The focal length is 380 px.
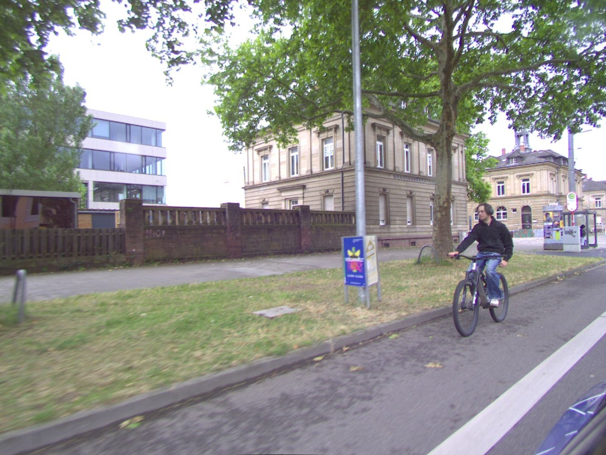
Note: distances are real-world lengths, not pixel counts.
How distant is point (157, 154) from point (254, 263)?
131 feet

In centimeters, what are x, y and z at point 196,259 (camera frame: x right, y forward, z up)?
(-467, 1615, -135)

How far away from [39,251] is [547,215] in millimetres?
28074

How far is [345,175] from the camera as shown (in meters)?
25.2

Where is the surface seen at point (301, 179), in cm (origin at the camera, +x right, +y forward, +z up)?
(-15, 2831, 347)

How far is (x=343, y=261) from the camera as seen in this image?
7200 mm

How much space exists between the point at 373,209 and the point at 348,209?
1741 millimetres

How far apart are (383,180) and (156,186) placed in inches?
1361

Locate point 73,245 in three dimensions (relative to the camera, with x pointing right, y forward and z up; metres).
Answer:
(-8.17, 12.92, -0.60)

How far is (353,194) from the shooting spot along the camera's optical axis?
2483cm

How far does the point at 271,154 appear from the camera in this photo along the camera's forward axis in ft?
102

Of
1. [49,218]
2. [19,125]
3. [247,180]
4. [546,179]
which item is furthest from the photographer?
[546,179]

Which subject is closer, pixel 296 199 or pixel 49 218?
pixel 49 218

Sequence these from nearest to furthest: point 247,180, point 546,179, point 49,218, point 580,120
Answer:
point 49,218 → point 580,120 → point 247,180 → point 546,179

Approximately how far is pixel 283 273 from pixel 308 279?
1371 mm

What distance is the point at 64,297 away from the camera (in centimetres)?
809

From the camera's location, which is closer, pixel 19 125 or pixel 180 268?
pixel 180 268

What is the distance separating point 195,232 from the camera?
16.3 metres

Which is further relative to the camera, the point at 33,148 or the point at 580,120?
the point at 33,148

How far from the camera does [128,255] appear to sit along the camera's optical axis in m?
14.2

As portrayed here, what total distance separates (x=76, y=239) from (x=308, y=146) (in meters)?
18.1

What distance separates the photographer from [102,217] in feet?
73.8

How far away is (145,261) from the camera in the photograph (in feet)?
48.1
